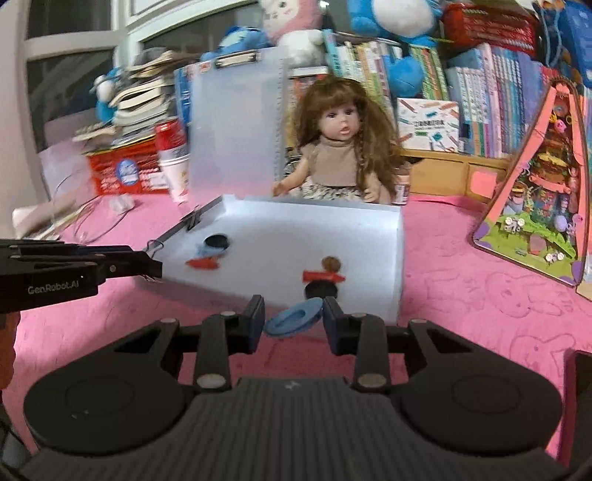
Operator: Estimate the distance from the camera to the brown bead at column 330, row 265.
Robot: 0.302 metres
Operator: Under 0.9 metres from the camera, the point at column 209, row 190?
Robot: Yes
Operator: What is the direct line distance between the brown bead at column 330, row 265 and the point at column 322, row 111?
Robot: 0.239 metres
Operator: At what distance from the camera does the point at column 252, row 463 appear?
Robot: 0.034 metres
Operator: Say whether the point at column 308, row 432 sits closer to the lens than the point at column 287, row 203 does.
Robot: Yes
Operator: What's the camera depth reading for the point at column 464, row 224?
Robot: 0.384 metres
